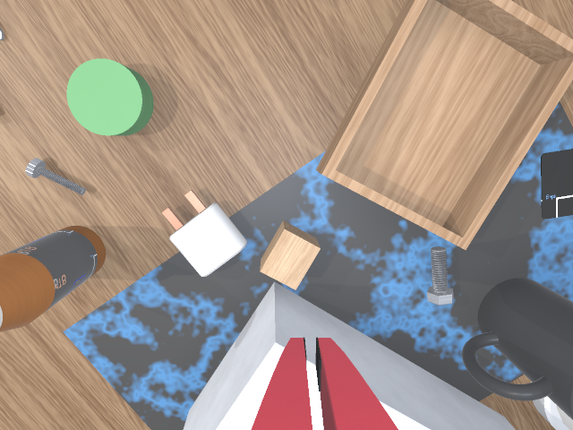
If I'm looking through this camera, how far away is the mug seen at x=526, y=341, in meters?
0.265 m

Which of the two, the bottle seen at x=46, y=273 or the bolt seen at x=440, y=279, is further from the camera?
The bolt

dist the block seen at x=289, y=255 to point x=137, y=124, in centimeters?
14.3 cm

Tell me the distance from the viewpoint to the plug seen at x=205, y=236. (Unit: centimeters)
28.1 cm

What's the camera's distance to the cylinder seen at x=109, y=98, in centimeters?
25.6 cm

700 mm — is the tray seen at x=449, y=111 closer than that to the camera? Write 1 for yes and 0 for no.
1

